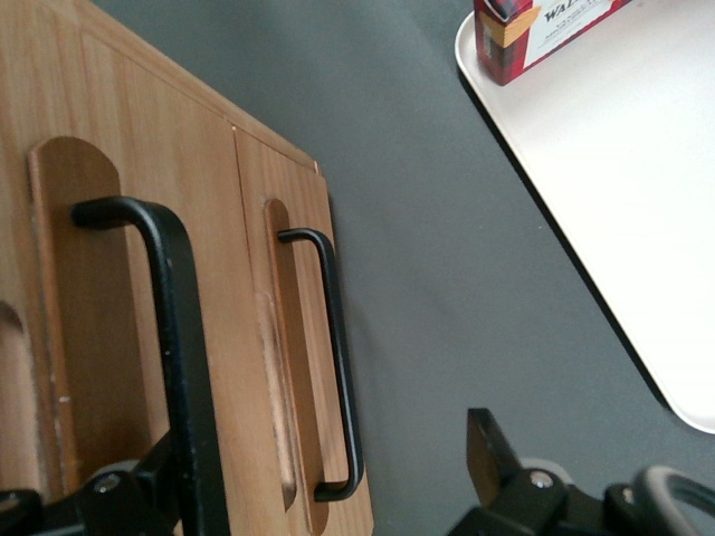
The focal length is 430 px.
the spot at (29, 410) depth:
11.3 centimetres.
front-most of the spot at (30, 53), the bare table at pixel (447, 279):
The spot at (30, 53).
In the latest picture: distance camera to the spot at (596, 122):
33.7 centimetres.
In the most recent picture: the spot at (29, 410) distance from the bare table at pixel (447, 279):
30.7 centimetres.
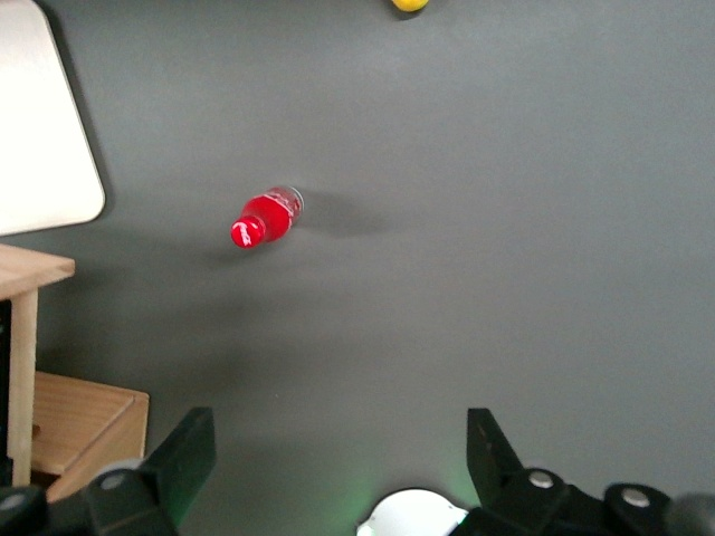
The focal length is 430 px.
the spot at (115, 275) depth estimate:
59.6 centimetres.
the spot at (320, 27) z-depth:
51.0 centimetres.
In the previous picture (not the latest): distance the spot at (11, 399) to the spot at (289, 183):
21.9 centimetres.
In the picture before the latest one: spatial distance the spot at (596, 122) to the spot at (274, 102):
28.3 centimetres.
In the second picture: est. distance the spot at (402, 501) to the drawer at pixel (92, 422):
47.1 centimetres.
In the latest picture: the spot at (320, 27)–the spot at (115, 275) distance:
42.7 centimetres.
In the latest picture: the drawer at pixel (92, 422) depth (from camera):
55.7 centimetres.
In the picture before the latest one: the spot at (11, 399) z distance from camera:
11.1 centimetres.
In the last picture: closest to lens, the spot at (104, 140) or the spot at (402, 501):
The spot at (104, 140).
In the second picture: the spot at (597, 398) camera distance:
65.1 centimetres.
